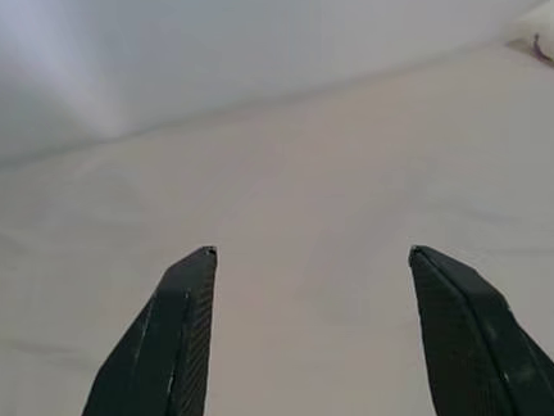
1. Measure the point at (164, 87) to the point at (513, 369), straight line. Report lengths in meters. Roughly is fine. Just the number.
0.87
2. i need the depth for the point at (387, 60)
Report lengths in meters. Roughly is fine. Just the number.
0.93
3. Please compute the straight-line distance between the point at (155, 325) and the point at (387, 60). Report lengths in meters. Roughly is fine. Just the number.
0.92
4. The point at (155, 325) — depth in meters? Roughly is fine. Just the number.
0.08
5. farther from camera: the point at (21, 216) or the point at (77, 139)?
point at (77, 139)
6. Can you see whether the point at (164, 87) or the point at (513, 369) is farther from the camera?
point at (164, 87)
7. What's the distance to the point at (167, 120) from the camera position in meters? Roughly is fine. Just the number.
0.91
